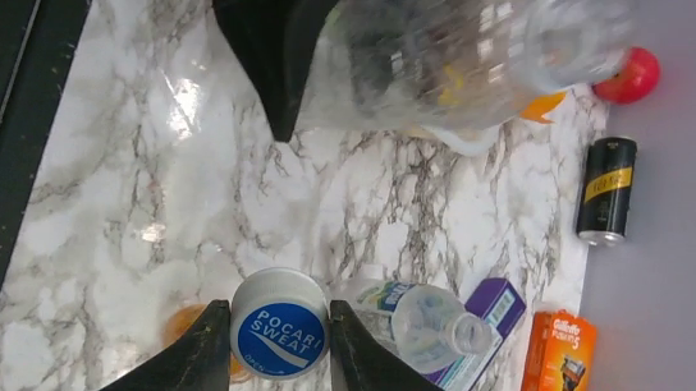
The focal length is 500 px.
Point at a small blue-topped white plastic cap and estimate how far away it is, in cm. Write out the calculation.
Pixel: (278, 306)
Endpoints: (279, 268), (279, 378)
Size in pixels = 378 - 268 = 110 px
Real size ≈ 3.1 cm
Depth = focal length * real size / size in pixels = 500 * 3.1 / 110 = 14.1 cm
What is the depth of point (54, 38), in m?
0.422
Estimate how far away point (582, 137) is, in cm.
72.8
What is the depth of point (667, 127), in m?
0.678
